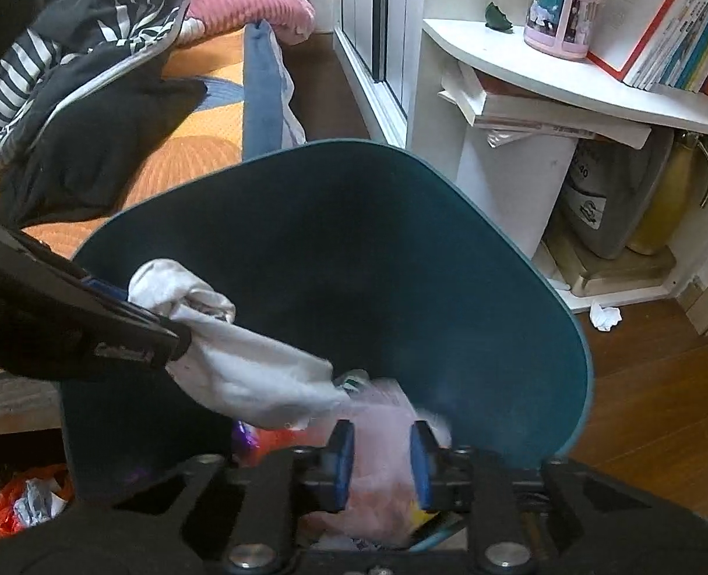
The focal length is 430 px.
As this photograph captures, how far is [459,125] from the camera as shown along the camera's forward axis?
68.4 cm

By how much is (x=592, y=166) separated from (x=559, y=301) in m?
0.591

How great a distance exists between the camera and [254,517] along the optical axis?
0.065 m

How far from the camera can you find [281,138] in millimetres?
415

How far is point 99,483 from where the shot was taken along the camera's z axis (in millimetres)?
152

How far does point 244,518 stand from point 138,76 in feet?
1.613

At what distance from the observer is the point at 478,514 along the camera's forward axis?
0.064 meters

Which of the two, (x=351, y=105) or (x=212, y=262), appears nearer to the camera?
(x=212, y=262)

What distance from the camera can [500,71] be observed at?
0.449 metres

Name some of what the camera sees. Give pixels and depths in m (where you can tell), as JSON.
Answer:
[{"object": "bin", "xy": [333, 259], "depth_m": 0.326}, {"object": "pink bag", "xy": [379, 439]}]

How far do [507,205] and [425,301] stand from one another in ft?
1.413

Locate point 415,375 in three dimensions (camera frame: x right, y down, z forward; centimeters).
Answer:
(5.1, 7.4, 35.9)

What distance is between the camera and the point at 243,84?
451 millimetres

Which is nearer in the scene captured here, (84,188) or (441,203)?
(441,203)

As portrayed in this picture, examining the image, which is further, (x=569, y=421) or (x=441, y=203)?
(x=441, y=203)

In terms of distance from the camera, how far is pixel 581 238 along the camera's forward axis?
0.721 m

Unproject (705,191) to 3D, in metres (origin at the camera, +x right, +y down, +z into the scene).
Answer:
(0.634, -0.197, 0.592)

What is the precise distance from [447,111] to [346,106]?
0.633 m
